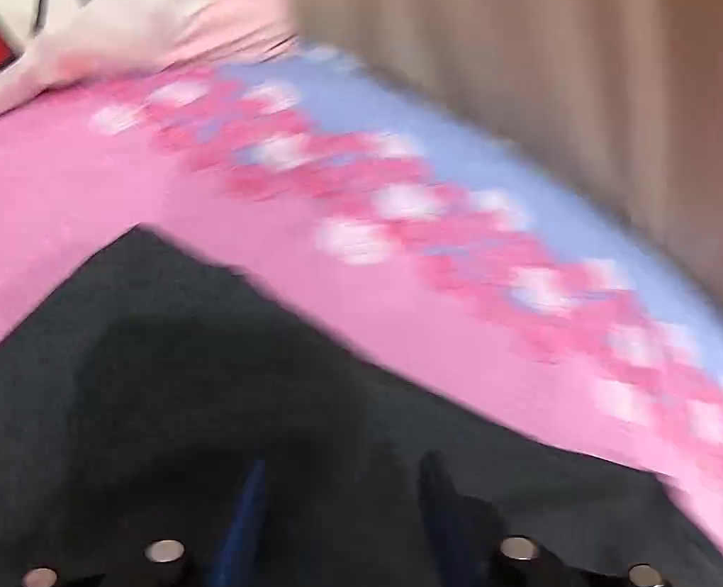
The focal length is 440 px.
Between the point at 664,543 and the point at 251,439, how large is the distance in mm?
224

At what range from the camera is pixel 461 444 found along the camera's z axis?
16.4cm

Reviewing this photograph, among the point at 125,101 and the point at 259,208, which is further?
the point at 125,101

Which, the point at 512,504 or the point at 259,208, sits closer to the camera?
the point at 512,504

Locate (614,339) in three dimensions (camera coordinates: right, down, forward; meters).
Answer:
(0.176, 0.026, 0.267)

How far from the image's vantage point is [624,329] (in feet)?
0.911

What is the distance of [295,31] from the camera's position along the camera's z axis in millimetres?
375

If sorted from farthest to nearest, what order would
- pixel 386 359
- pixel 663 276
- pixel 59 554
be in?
pixel 663 276 > pixel 386 359 > pixel 59 554

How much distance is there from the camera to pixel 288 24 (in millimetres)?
355

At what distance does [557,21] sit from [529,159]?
0.145 metres

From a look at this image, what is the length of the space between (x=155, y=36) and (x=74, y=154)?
12.3cm

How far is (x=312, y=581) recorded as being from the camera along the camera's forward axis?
0.376 feet

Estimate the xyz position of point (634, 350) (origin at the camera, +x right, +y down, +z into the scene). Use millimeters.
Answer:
(196, 34, 268)

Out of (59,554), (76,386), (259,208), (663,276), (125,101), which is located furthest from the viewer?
(663,276)

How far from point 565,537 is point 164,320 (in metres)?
0.182

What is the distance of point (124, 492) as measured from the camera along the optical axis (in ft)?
0.332

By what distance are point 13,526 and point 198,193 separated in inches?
7.71

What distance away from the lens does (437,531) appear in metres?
0.091

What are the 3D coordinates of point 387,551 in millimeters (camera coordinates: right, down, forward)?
(10, 87, 130)

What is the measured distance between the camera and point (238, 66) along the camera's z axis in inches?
13.29

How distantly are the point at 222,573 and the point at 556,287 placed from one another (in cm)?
27.1

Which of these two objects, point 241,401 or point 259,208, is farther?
point 259,208

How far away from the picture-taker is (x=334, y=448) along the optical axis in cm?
14.6
